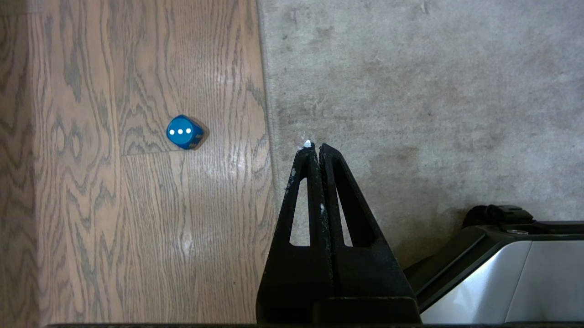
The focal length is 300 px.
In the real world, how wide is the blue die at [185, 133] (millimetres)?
Approximately 58 millimeters
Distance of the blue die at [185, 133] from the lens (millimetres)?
Approximately 517 millimeters
